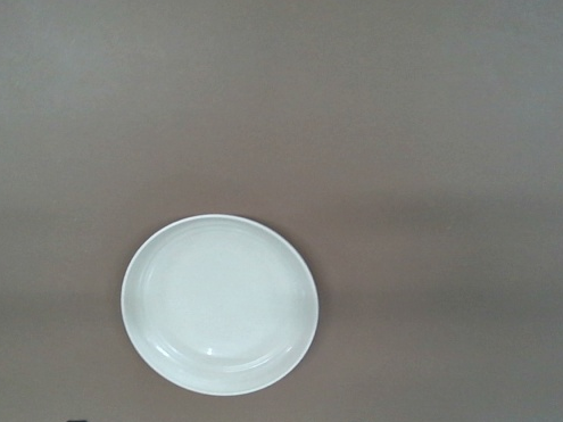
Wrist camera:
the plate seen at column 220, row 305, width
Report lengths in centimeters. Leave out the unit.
19.7
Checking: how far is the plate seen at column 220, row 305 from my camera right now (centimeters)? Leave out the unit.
46.2
